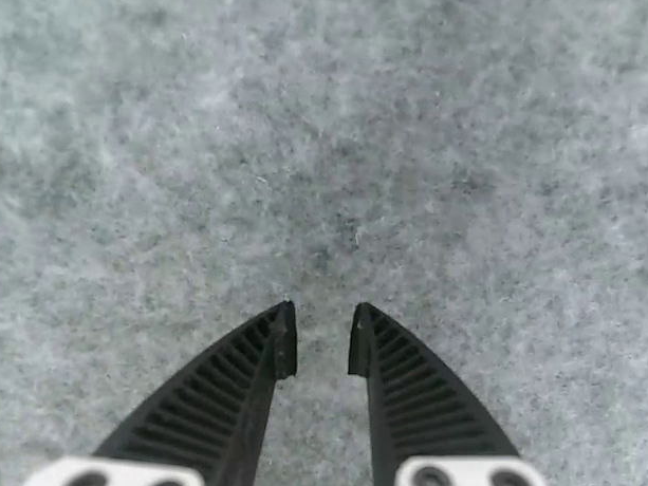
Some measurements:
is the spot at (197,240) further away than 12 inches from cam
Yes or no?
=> no
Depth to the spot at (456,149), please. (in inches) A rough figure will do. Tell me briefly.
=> Relative to the camera, the spot at (456,149) sits at a depth of 5 inches.
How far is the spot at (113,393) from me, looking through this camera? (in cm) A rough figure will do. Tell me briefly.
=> Along the camera's viewing axis, the spot at (113,393) is 14 centimeters out.
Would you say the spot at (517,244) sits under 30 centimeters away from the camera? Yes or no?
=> yes
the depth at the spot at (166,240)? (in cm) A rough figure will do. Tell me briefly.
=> The distance between the lens and the spot at (166,240) is 14 centimeters.
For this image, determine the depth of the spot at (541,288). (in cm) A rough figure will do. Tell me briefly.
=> The camera sees the spot at (541,288) at a depth of 14 centimeters.
